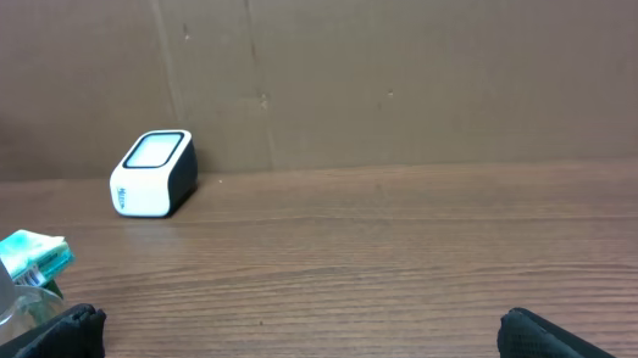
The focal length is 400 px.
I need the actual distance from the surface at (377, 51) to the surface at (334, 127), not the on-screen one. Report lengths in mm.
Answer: about 128 millimeters
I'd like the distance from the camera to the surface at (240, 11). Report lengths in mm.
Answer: about 562 millimeters
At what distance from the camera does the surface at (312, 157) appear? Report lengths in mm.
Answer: about 643 millimeters
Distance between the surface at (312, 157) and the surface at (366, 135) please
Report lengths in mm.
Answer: about 93 millimeters
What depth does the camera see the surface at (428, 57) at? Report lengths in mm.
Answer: about 563 millimeters
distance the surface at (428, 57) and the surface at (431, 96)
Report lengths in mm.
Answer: about 56 millimeters
